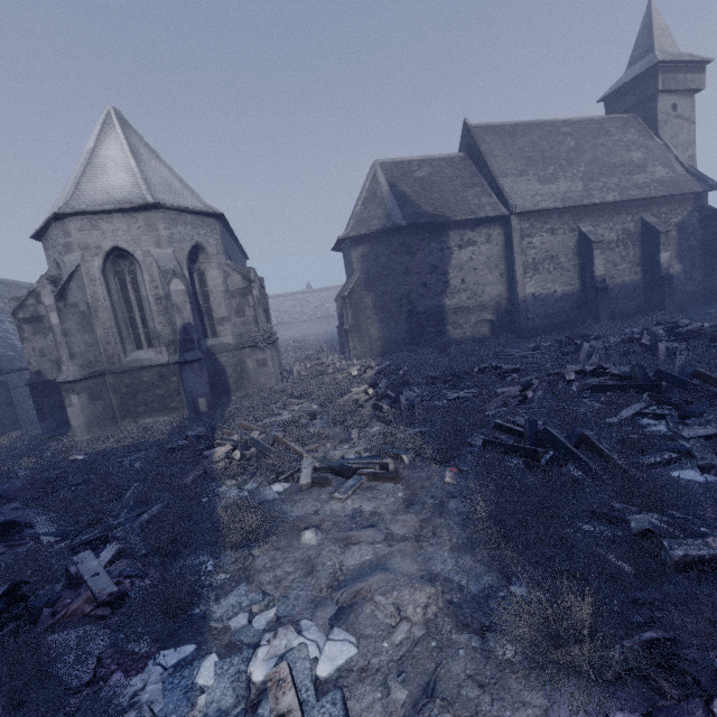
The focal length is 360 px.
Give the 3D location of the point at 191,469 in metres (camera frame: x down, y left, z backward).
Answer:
(2.48, 3.73, -7.98)

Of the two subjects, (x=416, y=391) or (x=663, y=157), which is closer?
(x=416, y=391)

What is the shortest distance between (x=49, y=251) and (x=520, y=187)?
22287mm

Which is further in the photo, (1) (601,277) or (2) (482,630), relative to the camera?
(1) (601,277)

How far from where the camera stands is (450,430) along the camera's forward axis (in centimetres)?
750

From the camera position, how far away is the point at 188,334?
11922 mm

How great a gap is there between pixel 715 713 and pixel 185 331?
1284 centimetres

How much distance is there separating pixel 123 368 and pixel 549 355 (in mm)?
14925

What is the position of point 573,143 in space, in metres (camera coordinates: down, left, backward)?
(-13.45, -13.45, -22.47)

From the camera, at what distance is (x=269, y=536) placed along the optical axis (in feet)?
16.5

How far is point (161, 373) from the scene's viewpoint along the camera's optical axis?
12641 mm

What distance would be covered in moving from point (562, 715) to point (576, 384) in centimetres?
803

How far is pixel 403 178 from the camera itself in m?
20.8

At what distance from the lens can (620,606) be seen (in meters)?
3.11

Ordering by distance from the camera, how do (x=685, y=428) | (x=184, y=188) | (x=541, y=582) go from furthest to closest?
(x=184, y=188) > (x=685, y=428) > (x=541, y=582)

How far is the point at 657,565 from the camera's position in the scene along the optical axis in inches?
129

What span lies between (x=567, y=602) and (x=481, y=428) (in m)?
4.66

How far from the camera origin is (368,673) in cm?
304

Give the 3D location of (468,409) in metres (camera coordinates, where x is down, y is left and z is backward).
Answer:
(1.22, -2.64, -8.56)

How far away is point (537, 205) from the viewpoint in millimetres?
19469

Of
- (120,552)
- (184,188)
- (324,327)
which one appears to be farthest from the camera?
(324,327)

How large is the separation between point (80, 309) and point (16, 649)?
10985mm

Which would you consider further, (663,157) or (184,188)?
(663,157)
